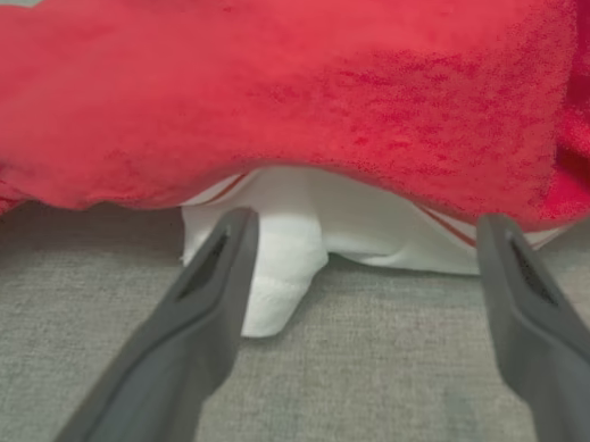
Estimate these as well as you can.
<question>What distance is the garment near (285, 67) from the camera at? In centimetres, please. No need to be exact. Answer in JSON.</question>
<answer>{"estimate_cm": 15}</answer>
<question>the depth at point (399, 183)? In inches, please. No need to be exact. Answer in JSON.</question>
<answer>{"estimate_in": 6}</answer>
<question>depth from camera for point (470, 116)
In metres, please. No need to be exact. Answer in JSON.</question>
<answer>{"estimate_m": 0.14}</answer>
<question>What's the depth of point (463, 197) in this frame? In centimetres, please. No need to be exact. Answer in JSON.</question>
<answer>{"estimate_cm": 14}</answer>
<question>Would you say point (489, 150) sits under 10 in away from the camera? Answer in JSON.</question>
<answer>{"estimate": true}</answer>
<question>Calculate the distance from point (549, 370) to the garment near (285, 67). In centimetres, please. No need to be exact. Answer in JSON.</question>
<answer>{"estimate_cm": 10}</answer>
